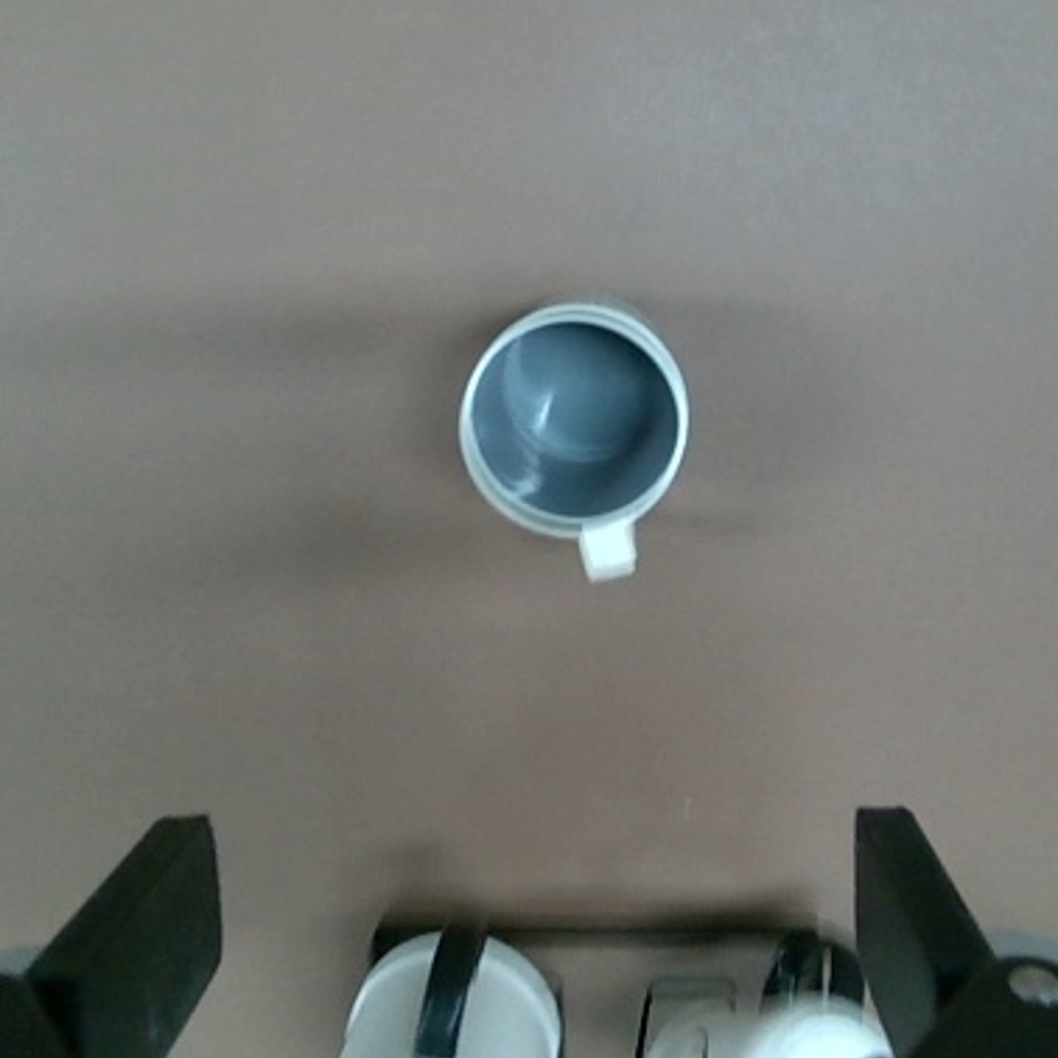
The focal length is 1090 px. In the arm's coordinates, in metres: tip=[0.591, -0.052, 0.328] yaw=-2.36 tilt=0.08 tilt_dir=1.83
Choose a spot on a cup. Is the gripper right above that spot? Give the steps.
Cup: at (575, 415)
Going straight down, the gripper lands at: (607, 431)
Error right in the image ≈ -0.015 m
Error up in the image ≈ 0.008 m
Image right, in the arm's axes = (cos(yaw), sin(yaw)) = (cos(-2.36), sin(-2.36)) = (-0.710, -0.704)
Image up, in the arm's axes = (-sin(yaw), cos(yaw)) = (0.704, -0.710)
Move = error right · image right + error up · image up = -0.015 · (-0.710, -0.704) + 0.008 · (0.704, -0.710) = (0.016, 0.005) m
New position = tip + move = (0.591, -0.052) + (0.016, 0.005) = (0.607, -0.047) m
Distance to move = √(0.016² + 0.005²) = 0.017 m
Lined up (within 0.02 m)? 0.017 < 0.02, so yes
